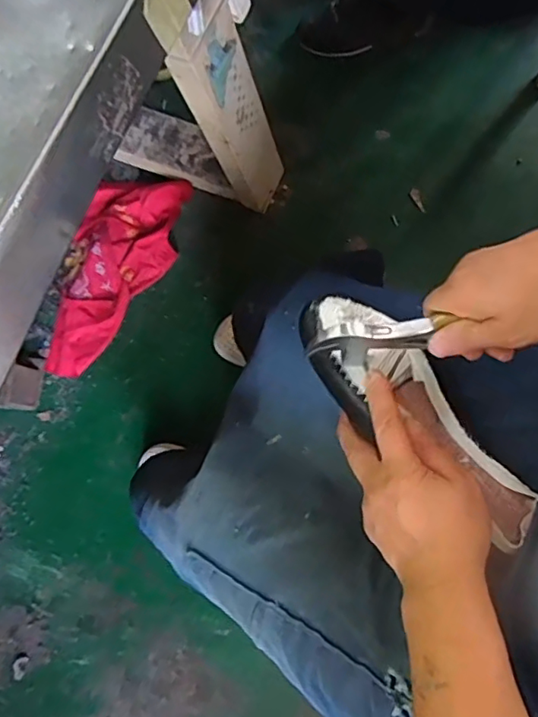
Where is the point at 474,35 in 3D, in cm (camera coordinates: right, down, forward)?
(39.7, -62.0, 102.2)

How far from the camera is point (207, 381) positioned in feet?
3.408

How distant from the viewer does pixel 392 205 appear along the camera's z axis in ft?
3.441

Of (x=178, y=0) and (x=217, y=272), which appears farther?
(x=217, y=272)

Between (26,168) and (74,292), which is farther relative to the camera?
(74,292)

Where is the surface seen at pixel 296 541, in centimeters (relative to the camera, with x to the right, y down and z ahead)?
(2.6, 14.8, 46.6)

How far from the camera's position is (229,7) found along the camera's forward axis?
2.299 feet

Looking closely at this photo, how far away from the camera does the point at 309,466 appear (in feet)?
1.712

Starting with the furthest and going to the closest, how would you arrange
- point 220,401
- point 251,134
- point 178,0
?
1. point 220,401
2. point 251,134
3. point 178,0

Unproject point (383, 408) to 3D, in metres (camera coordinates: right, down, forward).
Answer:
(0.082, 0.034, 0.386)

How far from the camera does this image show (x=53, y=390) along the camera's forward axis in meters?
1.125

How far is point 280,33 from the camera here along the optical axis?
3.888 feet

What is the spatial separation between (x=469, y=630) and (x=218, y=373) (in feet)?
2.447

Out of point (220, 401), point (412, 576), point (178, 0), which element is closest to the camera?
point (412, 576)

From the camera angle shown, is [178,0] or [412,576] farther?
[178,0]

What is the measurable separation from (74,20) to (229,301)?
0.700m

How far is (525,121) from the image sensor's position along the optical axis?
3.510ft

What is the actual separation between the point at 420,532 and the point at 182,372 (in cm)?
74.7

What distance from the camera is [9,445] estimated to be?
1118 millimetres

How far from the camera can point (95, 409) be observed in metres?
1.098

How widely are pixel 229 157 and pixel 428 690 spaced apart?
2.528 feet

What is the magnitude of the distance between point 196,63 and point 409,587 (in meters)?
0.626

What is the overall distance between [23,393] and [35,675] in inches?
18.59
